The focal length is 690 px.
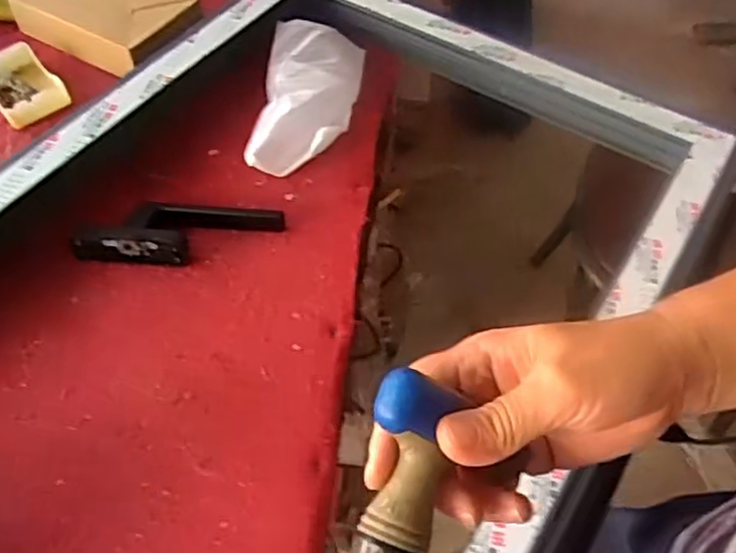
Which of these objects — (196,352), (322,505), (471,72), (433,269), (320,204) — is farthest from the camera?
(433,269)

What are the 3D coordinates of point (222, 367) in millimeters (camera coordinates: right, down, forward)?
(-117, 73, 554)

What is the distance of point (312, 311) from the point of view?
0.585 meters

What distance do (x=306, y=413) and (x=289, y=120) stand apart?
29.8 centimetres

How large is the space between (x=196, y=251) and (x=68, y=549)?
261 millimetres

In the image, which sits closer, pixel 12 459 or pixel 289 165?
pixel 12 459

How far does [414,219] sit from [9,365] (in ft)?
4.117

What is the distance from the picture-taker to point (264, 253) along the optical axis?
0.624m

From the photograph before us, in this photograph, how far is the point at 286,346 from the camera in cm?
56.5

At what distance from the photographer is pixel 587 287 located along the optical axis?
1.128 metres

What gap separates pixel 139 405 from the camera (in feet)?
1.751

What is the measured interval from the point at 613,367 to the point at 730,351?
63 millimetres

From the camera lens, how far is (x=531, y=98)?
2.424ft

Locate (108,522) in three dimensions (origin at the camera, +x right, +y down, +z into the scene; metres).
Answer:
(-0.180, 0.170, 0.478)

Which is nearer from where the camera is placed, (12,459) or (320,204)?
(12,459)

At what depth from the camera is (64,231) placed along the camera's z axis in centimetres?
61.3

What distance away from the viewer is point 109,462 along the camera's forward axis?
50.4 centimetres

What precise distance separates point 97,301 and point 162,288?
55 millimetres

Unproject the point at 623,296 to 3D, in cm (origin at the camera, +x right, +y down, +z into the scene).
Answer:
(19.8, 1.5, 52.9)

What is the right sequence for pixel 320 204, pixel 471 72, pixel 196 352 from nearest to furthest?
pixel 196 352, pixel 320 204, pixel 471 72

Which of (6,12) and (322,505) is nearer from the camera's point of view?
(322,505)

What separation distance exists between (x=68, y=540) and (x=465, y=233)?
1.314 meters

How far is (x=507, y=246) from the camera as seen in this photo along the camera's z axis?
1652mm
